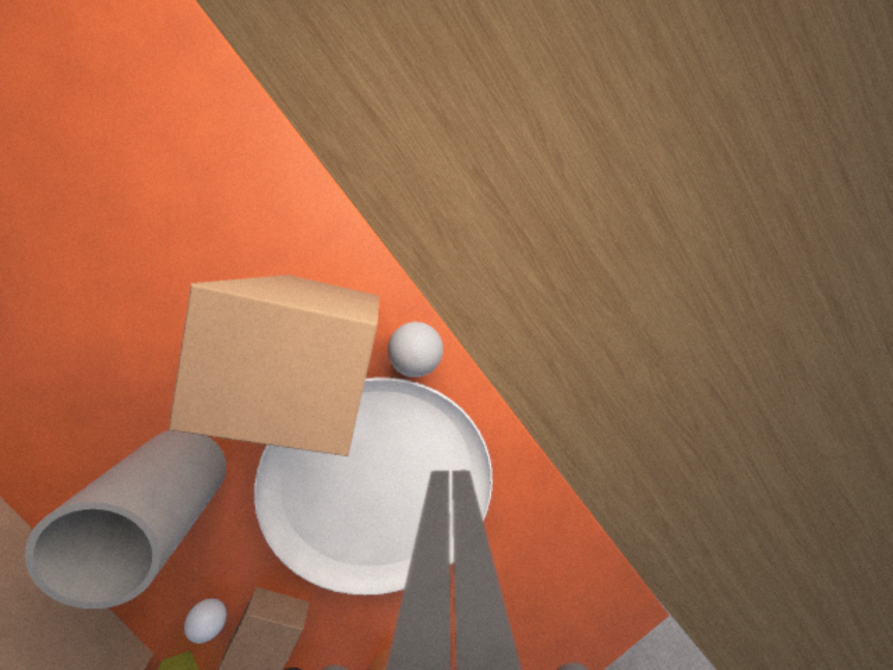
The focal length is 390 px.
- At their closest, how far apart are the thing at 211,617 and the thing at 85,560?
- ~0.089 meters
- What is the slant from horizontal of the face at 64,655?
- ~90 deg
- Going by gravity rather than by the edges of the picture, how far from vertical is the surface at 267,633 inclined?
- ~90 deg
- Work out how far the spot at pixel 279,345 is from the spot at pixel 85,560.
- ~0.240 meters
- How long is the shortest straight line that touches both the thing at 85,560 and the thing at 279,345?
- ~0.096 meters
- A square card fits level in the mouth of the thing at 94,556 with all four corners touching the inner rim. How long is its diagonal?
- ~0.063 meters
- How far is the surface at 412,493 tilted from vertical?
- ~90 deg
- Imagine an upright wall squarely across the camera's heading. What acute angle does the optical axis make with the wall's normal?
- ~77 deg
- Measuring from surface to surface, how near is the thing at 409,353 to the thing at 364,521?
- ~0.006 meters
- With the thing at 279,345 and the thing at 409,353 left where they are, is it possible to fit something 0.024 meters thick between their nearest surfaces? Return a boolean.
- False
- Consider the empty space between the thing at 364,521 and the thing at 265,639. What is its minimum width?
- ~0.036 meters
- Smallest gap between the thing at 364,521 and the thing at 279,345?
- ~0.008 meters
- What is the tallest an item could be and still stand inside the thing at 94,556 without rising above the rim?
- ~0.106 meters
